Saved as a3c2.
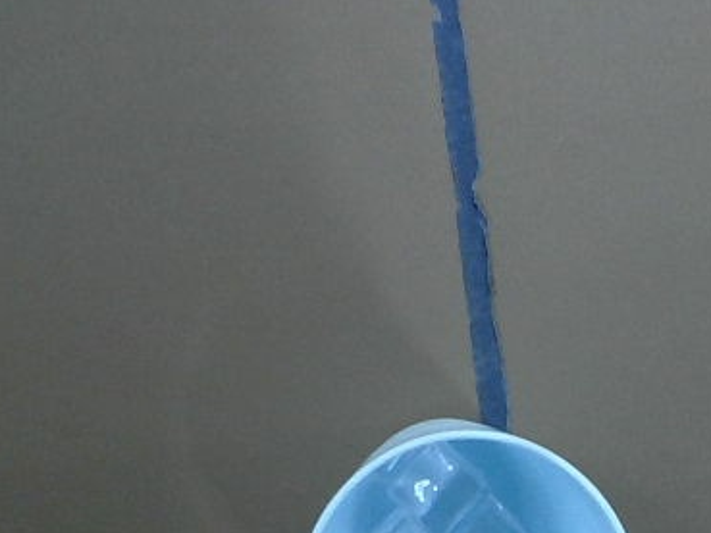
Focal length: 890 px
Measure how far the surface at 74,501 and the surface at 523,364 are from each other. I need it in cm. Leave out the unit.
14.6
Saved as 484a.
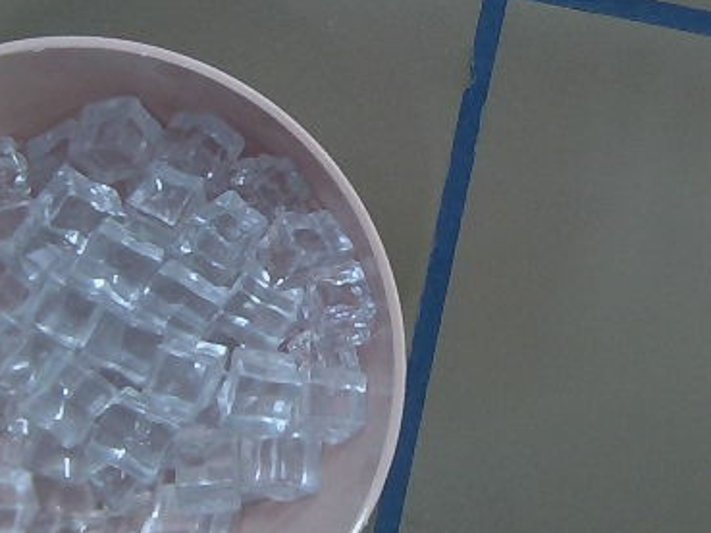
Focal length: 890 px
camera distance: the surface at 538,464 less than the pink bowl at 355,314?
No.
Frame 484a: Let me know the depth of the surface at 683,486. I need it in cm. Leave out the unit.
37.0
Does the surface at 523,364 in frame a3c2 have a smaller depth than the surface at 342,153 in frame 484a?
Yes.
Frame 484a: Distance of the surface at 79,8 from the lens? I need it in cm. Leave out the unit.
36.8
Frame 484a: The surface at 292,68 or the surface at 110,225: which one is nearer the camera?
surface at 110,225
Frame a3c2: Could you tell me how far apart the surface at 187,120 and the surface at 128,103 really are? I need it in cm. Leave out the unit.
2.0
